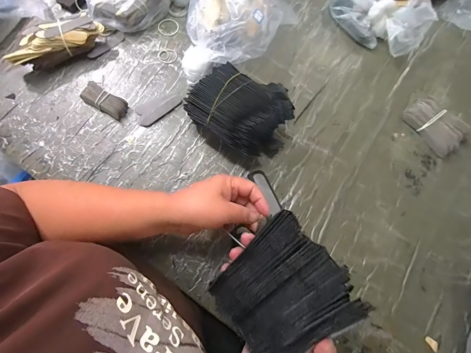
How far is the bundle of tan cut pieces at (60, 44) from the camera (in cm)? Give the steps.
Edges: (8, 62), (97, 22)
True size ≈ 18.5 cm
Size in the image = √((97 − 8)² + (62 − 22)²) = 98 px
Focal length ≈ 260 px
Distance = focal length × true size / size in the image = 260 × 18.5 / 98 = 49.1 cm
